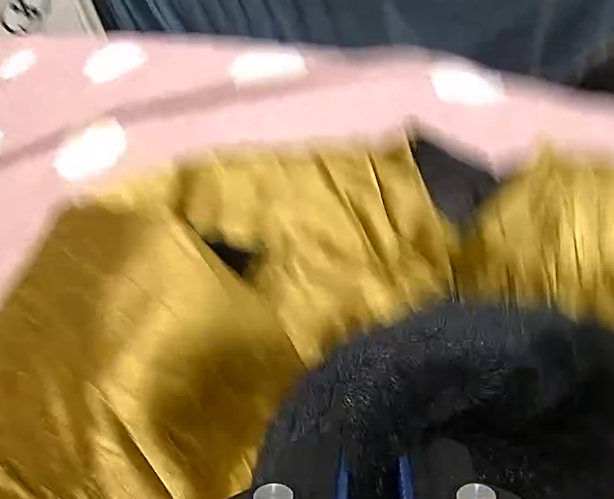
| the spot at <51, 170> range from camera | 50.8cm |
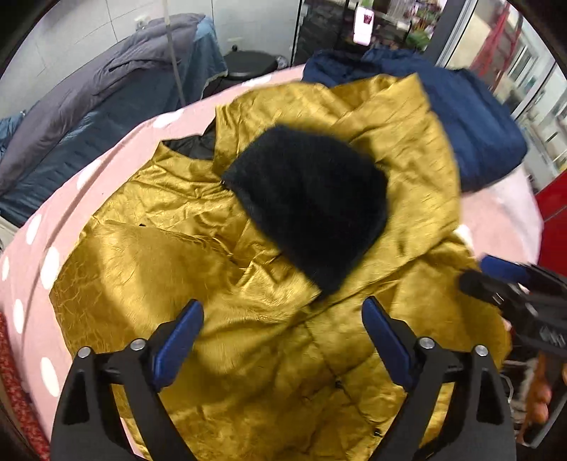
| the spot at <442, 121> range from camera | 22.3cm |
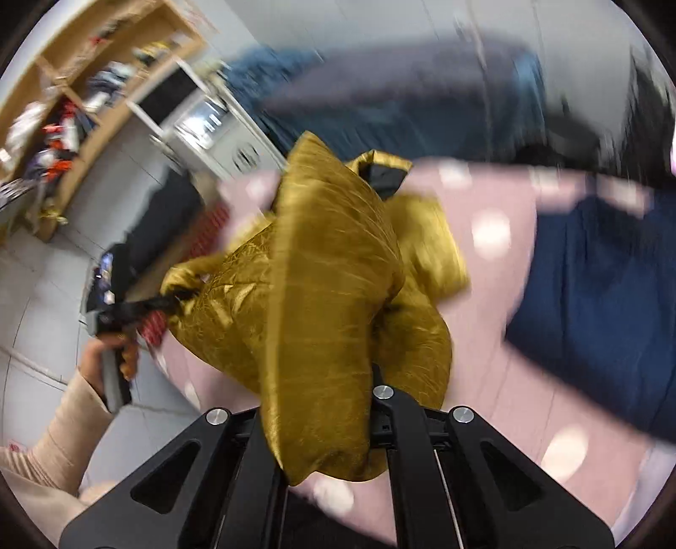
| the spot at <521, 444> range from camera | 22.3cm |
